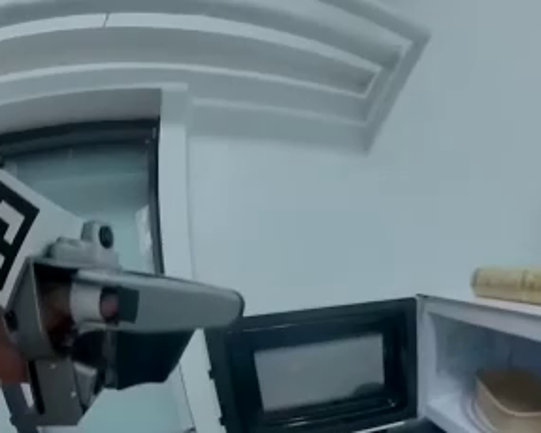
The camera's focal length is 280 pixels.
Question: Find any container and give the pixel. Answer "none" if you can't see it.
Answer: [519, 403]

